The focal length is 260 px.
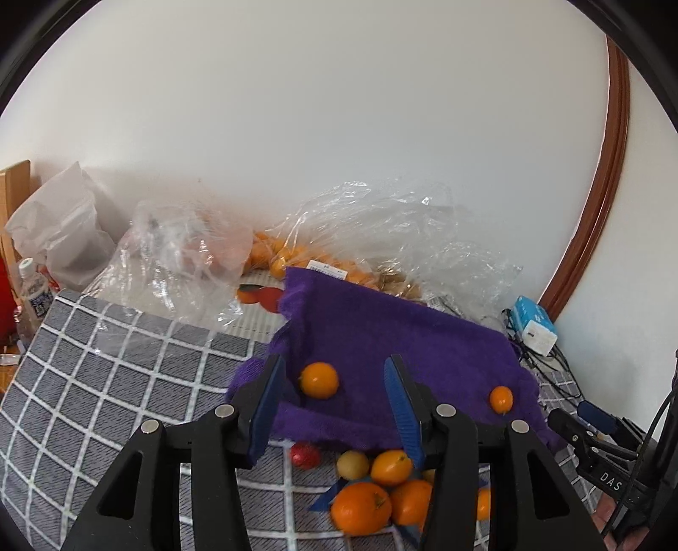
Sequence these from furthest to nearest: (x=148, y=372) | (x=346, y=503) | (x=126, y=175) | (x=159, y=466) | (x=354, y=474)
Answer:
(x=126, y=175), (x=148, y=372), (x=354, y=474), (x=346, y=503), (x=159, y=466)

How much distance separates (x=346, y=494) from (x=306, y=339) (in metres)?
0.16

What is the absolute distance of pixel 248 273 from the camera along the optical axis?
0.37 m

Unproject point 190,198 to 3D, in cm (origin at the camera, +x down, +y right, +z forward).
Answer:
(-16.8, -25.3, 38.4)

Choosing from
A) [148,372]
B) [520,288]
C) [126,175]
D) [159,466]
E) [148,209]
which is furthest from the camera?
[520,288]

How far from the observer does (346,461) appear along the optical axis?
0.548 feet

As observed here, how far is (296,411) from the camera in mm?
173

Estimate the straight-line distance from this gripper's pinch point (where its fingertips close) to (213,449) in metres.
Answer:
0.08

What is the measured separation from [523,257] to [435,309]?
350mm

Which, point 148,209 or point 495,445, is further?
point 148,209

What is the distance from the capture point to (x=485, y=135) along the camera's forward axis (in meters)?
0.35

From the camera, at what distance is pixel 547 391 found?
0.32 meters

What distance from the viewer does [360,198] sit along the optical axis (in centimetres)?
35.7

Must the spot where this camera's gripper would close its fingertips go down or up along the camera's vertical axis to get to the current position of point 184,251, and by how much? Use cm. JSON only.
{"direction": "up", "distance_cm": 8.4}

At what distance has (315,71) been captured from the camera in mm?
293

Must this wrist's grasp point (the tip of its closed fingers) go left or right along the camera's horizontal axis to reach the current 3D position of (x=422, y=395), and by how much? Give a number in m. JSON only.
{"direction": "right", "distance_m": 0.031}

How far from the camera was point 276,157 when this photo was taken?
0.37 m

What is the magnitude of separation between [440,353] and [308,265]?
0.729 ft

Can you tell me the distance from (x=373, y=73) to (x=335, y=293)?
35.5 cm

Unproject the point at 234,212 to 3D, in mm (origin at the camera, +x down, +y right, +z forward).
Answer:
(-140, -171, 408)

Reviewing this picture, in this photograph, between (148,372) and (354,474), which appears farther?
(148,372)

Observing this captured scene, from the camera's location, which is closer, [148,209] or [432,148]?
[148,209]

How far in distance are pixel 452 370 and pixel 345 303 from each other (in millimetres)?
168

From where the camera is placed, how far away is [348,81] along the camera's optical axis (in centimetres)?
30.5

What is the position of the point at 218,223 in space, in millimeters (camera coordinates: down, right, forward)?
(-96, -158, 320)

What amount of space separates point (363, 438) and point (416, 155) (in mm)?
414

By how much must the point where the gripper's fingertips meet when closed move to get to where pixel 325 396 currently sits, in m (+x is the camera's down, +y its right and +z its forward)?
(0.054, -0.008, 0.082)
